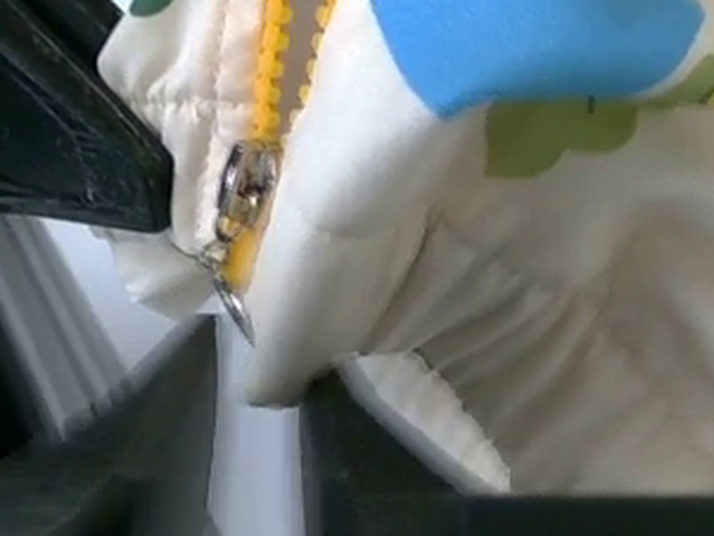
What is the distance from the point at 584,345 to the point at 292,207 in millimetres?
55

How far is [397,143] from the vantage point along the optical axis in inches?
3.69

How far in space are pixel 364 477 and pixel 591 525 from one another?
0.051 meters

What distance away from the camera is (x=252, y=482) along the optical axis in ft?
1.022

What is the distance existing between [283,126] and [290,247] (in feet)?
0.078

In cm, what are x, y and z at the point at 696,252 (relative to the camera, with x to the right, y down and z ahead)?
(4.6, -0.2, 12.9)

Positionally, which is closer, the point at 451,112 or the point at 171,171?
the point at 451,112

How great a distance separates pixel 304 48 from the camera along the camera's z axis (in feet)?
0.397

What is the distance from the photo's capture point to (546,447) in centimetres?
14.0

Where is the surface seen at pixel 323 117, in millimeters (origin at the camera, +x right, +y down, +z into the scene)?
(-4, -16, 100)

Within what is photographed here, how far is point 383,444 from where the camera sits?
9.4 cm

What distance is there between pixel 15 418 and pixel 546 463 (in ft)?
1.202

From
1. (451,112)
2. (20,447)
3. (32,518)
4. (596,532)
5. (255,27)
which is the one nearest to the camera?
(596,532)

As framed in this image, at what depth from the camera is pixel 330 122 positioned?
0.099 m

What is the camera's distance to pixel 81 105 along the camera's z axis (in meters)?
0.134

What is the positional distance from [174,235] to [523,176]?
0.175 feet

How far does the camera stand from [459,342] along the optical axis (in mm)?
128

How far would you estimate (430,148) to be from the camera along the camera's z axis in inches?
3.72

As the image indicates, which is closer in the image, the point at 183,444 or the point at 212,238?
the point at 183,444

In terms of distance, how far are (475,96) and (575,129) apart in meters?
0.031

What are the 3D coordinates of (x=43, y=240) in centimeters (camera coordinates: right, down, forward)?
(-16.4, -1.4, 47.6)

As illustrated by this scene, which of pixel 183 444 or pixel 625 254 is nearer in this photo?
pixel 183 444

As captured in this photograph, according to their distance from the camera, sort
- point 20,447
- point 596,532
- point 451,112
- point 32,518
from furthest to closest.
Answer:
point 20,447
point 451,112
point 32,518
point 596,532
